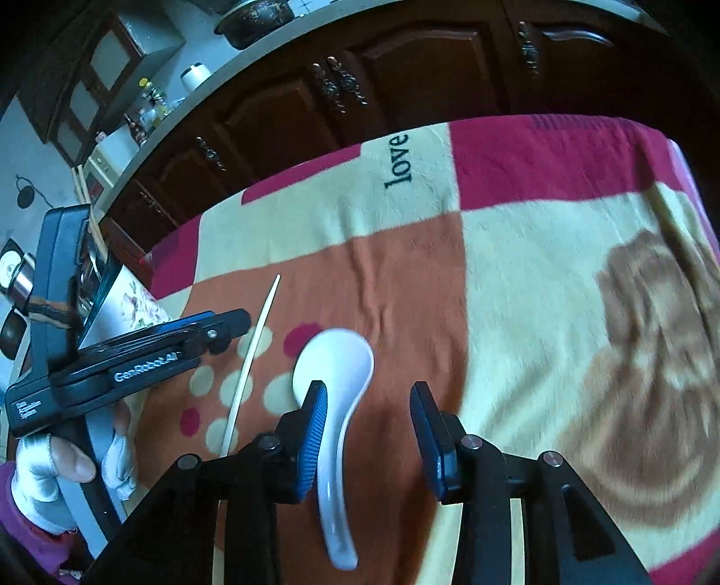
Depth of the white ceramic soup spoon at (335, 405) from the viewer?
0.159 m
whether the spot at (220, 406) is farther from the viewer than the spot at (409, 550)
Yes
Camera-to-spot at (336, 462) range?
0.139 m
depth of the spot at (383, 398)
0.153 m
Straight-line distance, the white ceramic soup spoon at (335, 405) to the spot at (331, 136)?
0.643 m
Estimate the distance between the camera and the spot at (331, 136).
0.566 m
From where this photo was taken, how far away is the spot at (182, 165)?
0.642 m
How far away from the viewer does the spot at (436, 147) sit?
0.200 m
